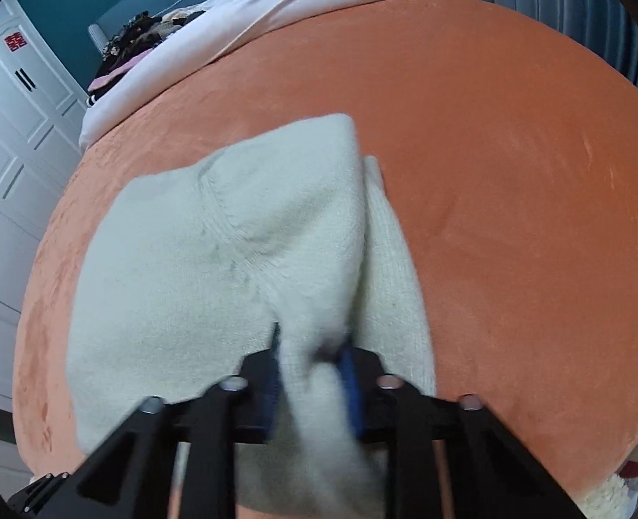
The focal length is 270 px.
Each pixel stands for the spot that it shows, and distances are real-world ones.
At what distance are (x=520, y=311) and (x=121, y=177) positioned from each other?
0.57m

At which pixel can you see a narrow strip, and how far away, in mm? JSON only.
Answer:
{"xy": [396, 276], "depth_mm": 133}

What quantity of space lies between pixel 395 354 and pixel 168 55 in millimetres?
902

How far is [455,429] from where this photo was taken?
0.06 m

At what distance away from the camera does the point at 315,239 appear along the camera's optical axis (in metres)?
0.14

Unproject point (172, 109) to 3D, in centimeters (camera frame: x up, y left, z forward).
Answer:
(32.9, 31.5, 46.7)

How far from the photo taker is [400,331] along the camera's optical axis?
11.9 centimetres

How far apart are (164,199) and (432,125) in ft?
0.79

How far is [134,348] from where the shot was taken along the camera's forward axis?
0.447 ft

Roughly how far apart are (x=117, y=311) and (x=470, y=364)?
0.730 ft

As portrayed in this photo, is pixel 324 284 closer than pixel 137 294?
Yes

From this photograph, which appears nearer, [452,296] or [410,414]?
[410,414]

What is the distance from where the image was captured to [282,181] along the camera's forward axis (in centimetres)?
16.7

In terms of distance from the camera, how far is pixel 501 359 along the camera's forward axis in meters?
0.11

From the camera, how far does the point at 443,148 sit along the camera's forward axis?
0.19m

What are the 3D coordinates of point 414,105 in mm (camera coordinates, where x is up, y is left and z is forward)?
(154, -97, 232)

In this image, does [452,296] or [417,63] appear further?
[417,63]

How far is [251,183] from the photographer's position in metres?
0.18
